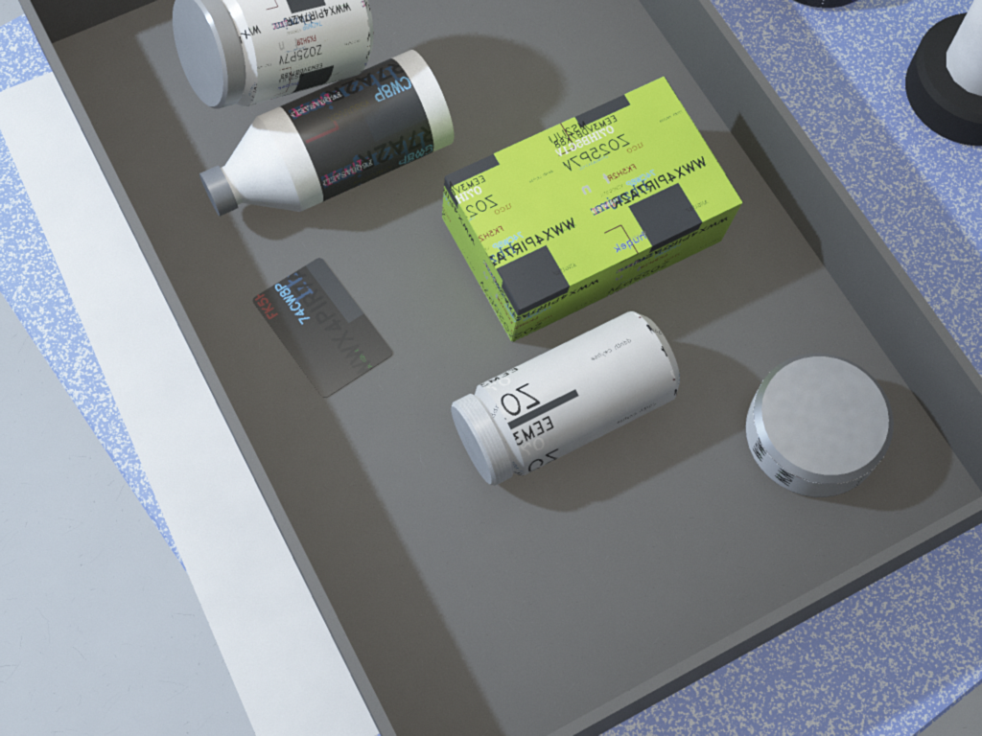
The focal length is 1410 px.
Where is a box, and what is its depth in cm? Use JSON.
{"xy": [588, 207], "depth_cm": 87.4}
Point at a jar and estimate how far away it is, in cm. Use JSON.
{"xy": [567, 397], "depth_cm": 83.1}
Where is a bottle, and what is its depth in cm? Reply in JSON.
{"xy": [335, 139], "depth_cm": 89.3}
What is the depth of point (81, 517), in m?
1.597
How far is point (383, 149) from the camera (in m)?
0.907
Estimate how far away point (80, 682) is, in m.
1.525
